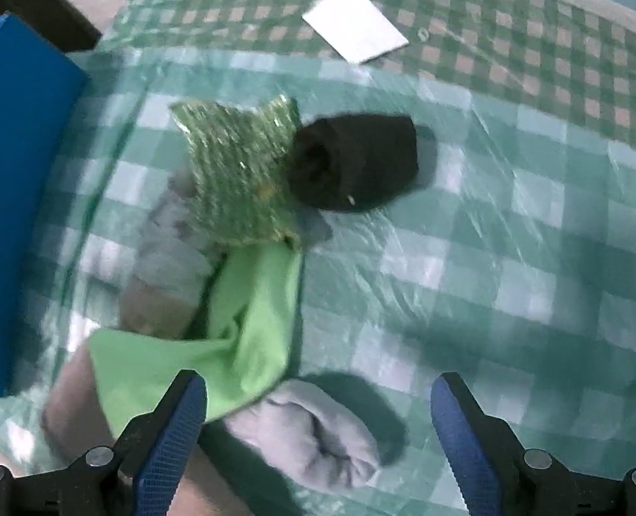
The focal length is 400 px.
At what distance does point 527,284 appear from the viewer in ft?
0.673

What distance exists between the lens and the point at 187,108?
21.7cm

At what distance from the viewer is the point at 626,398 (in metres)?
0.178

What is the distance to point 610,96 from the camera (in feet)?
1.709

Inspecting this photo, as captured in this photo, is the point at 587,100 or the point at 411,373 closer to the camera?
the point at 411,373

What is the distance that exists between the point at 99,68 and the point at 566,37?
744 millimetres

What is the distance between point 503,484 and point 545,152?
216mm

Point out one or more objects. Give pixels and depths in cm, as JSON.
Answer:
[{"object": "rolled grey cloth", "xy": [314, 440], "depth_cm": 16.8}]

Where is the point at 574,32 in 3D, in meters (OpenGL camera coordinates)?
(0.475, 0.429, -0.541)

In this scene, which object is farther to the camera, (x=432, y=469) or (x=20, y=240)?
(x=20, y=240)

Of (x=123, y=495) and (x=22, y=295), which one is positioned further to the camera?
(x=22, y=295)

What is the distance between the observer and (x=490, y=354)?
202 mm

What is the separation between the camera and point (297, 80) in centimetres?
25.5

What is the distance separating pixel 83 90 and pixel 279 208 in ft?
0.820

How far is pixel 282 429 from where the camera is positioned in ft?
0.555

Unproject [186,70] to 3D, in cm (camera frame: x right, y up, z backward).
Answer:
(-10.2, 14.7, -27.5)

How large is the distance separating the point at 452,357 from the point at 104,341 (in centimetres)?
19.5

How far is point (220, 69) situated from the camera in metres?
0.269
